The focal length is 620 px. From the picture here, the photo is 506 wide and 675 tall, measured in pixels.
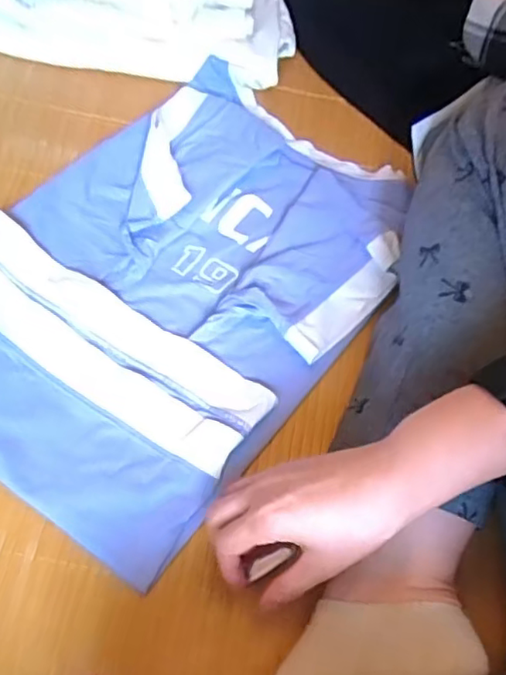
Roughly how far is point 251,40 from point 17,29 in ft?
0.787

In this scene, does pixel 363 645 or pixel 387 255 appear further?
pixel 387 255

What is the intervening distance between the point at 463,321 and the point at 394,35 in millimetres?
362

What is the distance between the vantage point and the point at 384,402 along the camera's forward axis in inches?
18.37

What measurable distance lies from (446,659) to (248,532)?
0.471 ft

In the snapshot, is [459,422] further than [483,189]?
No

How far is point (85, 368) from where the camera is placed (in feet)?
1.636

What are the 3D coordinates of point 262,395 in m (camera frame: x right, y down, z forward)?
(0.007, 0.048, 0.493)

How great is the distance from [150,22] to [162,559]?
0.532 meters

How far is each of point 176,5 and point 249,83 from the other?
100 millimetres

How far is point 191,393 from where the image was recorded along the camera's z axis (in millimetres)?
491

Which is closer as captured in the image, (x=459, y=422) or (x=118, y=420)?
(x=459, y=422)

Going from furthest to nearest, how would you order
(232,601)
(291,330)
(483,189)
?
(291,330) → (483,189) → (232,601)

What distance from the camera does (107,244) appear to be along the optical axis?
565 mm

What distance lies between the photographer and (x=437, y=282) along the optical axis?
17.86 inches

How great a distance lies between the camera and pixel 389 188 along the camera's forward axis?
2.043 feet

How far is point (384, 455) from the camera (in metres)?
0.368

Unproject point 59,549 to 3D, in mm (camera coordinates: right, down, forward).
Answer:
(-142, 155, 429)

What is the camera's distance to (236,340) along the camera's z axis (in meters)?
0.526

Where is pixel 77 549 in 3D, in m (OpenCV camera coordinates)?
(-0.128, 0.155, 0.430)

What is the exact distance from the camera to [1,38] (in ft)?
2.188

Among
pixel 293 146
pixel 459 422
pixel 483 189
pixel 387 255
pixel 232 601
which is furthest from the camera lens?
pixel 293 146
